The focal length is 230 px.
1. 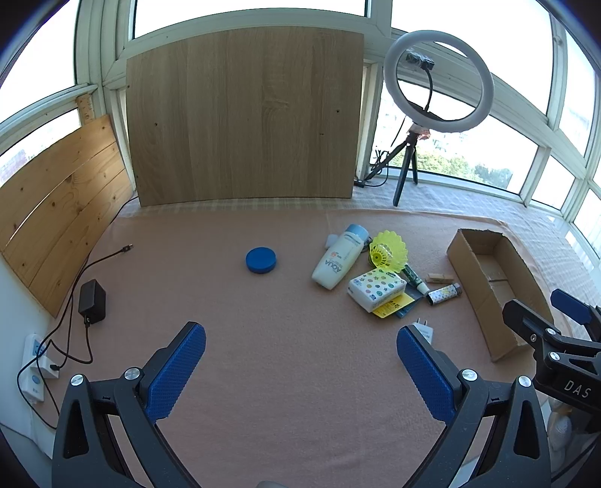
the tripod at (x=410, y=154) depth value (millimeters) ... 493
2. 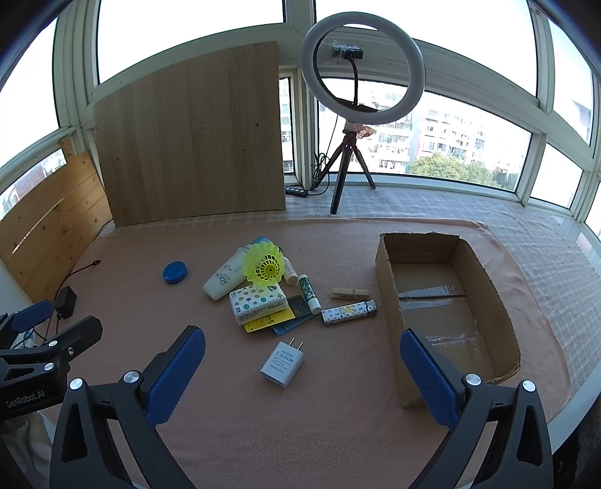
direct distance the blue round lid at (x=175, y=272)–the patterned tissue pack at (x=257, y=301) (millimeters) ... 185
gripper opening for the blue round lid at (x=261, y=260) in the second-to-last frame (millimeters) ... 49
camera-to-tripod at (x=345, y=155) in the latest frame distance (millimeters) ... 464
